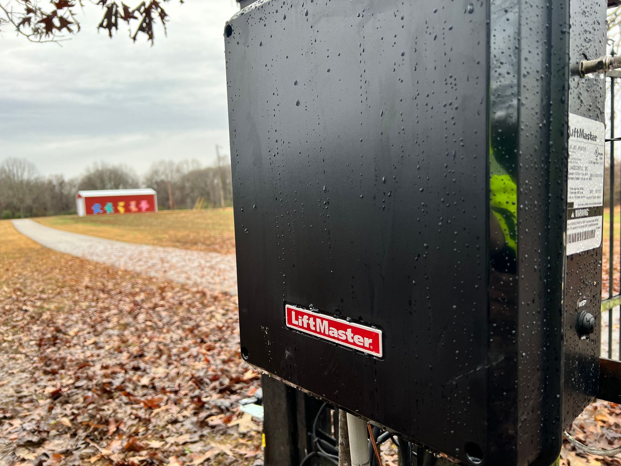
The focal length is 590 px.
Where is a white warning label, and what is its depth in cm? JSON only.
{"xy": [584, 184], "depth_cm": 59.9}
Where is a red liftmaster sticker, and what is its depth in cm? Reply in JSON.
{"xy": [335, 330], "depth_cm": 64.7}
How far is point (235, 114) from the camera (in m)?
0.745
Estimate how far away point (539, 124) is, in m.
0.544
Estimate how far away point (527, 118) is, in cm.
53.6
